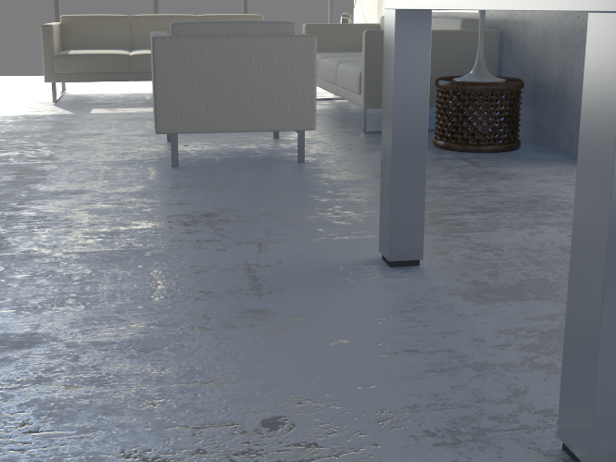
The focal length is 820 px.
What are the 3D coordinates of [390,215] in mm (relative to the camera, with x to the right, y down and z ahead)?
(230, -45, 2299)

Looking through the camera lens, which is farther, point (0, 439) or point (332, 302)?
point (332, 302)

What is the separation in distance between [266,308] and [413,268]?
51cm

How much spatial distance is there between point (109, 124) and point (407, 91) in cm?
326

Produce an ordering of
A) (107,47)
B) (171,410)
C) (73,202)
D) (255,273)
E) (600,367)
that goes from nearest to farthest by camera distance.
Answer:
(600,367)
(171,410)
(255,273)
(73,202)
(107,47)

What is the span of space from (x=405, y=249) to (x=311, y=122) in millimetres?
1609

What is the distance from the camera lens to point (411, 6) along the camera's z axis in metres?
2.02

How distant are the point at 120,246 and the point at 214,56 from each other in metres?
1.41

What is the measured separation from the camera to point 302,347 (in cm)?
180

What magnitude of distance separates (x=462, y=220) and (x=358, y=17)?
539 centimetres

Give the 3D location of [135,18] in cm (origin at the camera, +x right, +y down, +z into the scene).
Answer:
(-144, -178, 676)

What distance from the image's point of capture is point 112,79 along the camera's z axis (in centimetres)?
629

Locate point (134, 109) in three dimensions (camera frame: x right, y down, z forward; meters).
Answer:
(-1.24, -0.87, 5.82)

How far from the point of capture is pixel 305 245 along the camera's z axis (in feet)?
8.36

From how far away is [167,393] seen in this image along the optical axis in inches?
62.4

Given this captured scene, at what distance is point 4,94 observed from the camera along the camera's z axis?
677cm

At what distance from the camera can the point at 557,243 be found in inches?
102

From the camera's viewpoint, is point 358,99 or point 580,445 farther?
point 358,99

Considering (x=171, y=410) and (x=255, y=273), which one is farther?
(x=255, y=273)

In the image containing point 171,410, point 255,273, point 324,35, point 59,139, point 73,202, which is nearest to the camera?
point 171,410

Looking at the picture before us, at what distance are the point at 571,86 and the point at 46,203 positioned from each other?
254cm

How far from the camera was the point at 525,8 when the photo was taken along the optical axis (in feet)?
4.67

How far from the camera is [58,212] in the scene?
9.62 ft
